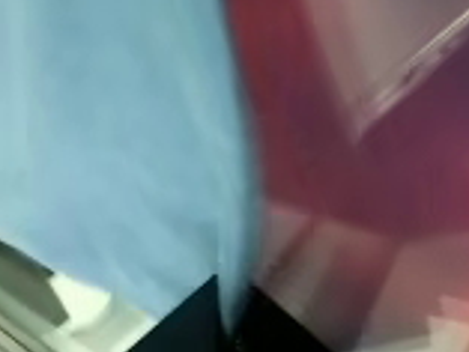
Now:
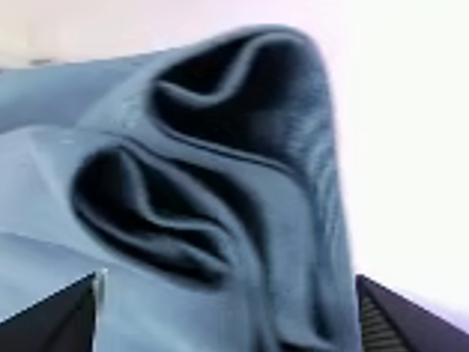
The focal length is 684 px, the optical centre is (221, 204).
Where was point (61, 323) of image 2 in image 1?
on the gripper
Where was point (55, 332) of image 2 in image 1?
on the gripper
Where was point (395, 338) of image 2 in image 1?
on the gripper
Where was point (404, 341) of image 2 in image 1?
on the gripper
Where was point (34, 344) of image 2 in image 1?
on the gripper
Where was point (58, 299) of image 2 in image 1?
on the gripper
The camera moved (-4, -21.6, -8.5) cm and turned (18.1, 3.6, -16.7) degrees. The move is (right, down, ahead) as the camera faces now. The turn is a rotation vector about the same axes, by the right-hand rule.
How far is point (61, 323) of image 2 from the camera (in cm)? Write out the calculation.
Same point in image 1: it moves with the camera, so can't triangulate
Depth by eye ≈ 16.1 cm
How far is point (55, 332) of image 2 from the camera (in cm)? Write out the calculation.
Same point in image 1: it moves with the camera, so can't triangulate
Depth by eye ≈ 15.7 cm
